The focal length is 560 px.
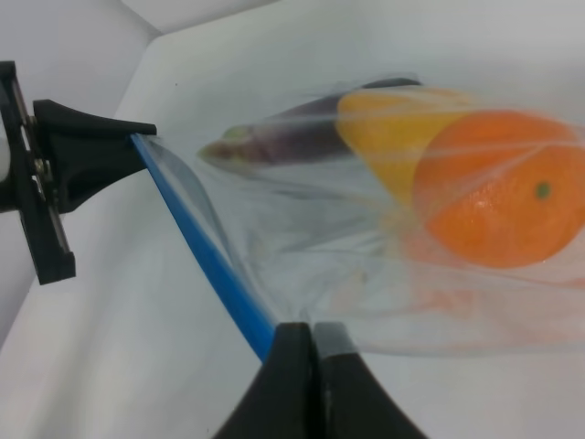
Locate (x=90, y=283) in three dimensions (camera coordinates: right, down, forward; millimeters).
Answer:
(-220, 69, 607)

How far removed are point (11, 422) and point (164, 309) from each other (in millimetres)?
259

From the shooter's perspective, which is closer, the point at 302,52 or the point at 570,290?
the point at 570,290

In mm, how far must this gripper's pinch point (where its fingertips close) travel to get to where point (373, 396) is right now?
34

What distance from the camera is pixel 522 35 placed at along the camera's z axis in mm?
353

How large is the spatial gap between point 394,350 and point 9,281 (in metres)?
0.579

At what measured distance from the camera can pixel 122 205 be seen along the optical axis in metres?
0.626

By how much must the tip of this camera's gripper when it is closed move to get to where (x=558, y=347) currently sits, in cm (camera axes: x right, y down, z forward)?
(12.5, 3.2, 15.3)

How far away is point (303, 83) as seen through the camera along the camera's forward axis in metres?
0.491

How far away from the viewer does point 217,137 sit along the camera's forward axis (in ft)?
1.777

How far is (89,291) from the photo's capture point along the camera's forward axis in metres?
0.604

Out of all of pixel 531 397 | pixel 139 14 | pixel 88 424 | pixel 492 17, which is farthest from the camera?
pixel 139 14

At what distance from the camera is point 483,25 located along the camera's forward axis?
377mm

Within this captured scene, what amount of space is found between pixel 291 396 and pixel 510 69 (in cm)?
31.9

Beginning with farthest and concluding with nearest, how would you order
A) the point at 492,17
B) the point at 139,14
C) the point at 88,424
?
the point at 139,14, the point at 88,424, the point at 492,17

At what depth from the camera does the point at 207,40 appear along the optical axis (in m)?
0.638

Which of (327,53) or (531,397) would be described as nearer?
(531,397)

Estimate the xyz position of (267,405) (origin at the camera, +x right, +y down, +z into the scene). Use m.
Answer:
(-0.004, 0.028, 0.085)

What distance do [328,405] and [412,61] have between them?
0.362 meters

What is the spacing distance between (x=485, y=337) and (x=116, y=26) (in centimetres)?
66.2

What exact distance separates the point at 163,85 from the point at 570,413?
0.559 m

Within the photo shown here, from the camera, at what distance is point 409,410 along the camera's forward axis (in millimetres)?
312

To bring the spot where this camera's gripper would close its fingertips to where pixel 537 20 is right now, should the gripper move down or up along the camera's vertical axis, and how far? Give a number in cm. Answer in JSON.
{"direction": "up", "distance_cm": 15.4}

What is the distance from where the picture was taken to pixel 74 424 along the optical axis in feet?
1.730

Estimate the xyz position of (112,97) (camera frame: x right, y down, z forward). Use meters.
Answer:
(-0.251, -0.170, 0.776)

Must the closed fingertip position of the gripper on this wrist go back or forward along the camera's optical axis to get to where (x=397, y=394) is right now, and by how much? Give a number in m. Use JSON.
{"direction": "forward", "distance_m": 0.201}

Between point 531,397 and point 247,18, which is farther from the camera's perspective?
point 247,18
